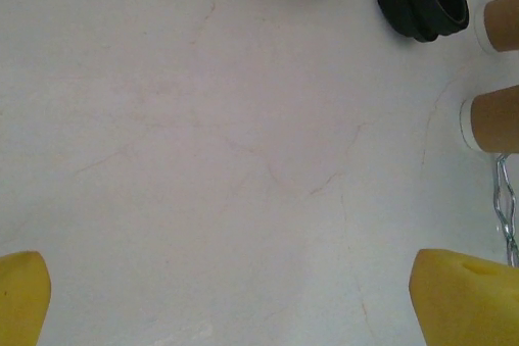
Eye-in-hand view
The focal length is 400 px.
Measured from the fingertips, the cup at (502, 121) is 44 cm away.
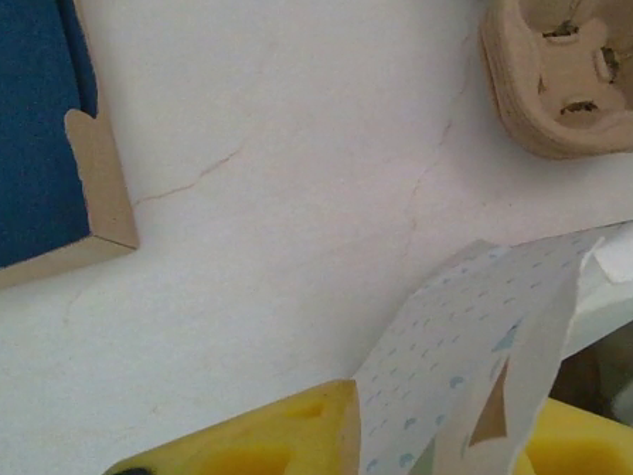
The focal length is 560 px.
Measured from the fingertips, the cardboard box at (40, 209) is 27 cm away.
